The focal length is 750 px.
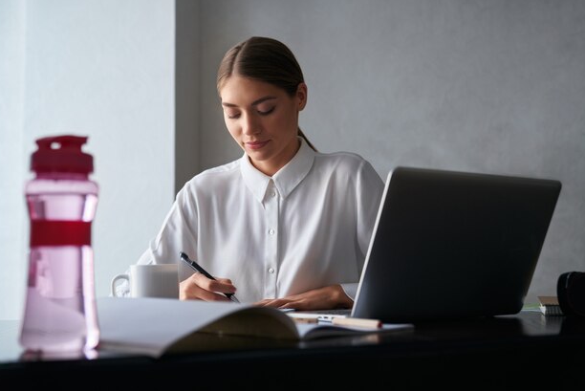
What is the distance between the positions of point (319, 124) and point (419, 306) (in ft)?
7.69

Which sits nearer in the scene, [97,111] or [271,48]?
[271,48]

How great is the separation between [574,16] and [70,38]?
7.04 ft

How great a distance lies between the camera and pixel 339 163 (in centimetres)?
210

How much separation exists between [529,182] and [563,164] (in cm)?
205

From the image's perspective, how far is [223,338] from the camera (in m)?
0.78

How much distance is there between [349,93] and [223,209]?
1.41m

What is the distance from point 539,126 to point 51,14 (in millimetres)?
2177

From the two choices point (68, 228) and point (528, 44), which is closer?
point (68, 228)

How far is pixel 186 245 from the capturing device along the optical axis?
2035 millimetres

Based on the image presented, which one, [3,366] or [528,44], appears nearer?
[3,366]

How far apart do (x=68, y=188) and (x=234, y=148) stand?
9.10 feet

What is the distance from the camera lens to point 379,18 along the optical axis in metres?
3.29

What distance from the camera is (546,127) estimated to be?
3.04 meters

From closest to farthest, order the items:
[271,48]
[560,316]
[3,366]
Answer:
1. [3,366]
2. [560,316]
3. [271,48]

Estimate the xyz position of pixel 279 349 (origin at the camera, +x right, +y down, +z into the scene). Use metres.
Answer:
(-0.01, 0.14, 0.70)

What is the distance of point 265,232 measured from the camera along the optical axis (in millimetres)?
2027

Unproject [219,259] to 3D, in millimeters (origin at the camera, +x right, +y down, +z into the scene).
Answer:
(-197, 173, 2037)

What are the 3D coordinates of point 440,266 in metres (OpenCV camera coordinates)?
(0.21, 0.10, 1.05)

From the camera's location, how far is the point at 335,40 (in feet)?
11.0

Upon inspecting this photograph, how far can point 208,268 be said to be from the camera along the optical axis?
80.7 inches

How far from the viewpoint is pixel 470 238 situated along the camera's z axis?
106 cm

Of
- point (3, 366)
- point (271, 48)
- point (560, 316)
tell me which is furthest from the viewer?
point (271, 48)
